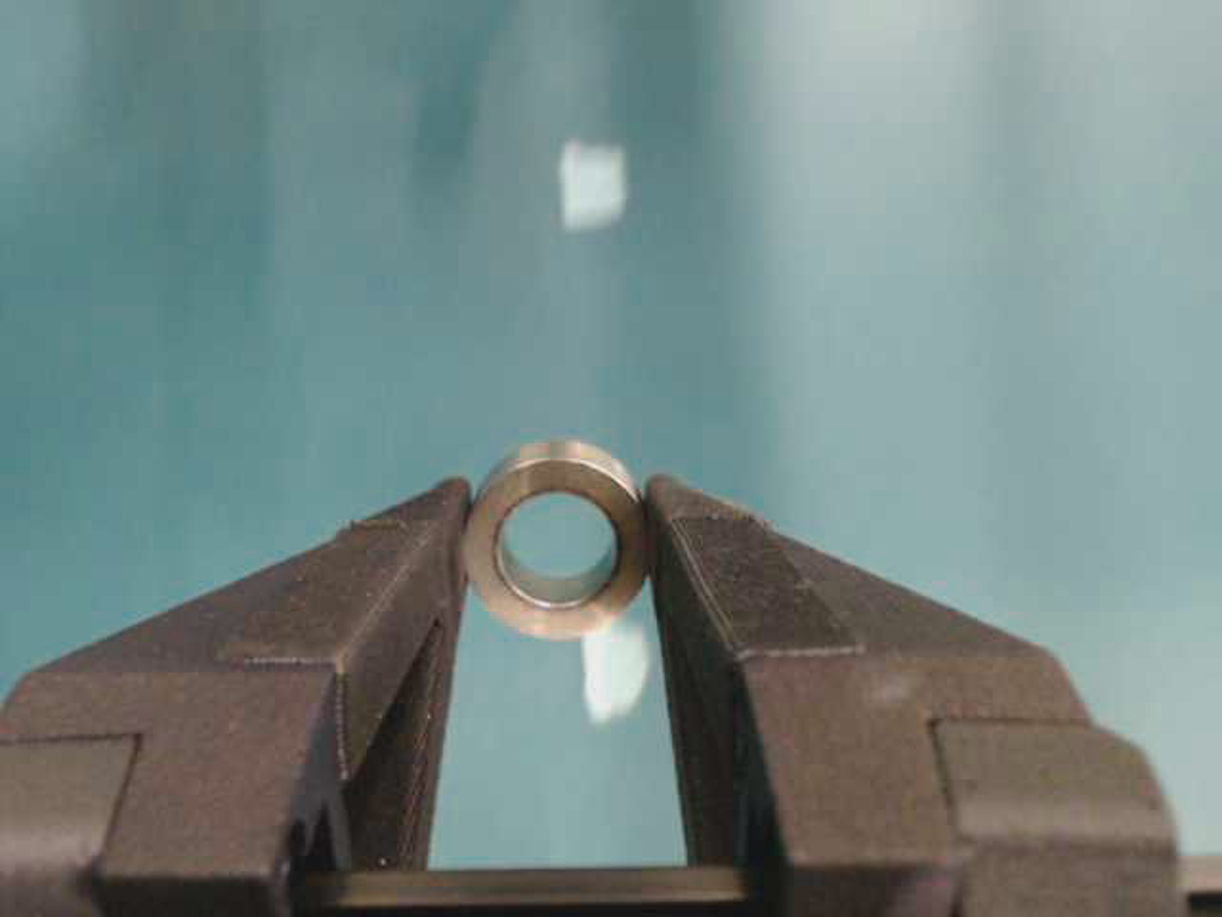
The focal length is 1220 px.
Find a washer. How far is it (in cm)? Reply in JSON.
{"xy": [556, 612], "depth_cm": 16.1}
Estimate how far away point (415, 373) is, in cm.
22.1
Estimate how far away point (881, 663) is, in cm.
8.1
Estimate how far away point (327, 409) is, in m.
0.22
